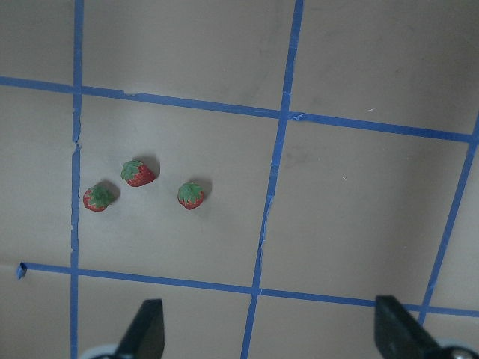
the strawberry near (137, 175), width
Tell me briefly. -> Somewhere near 32 millimetres.
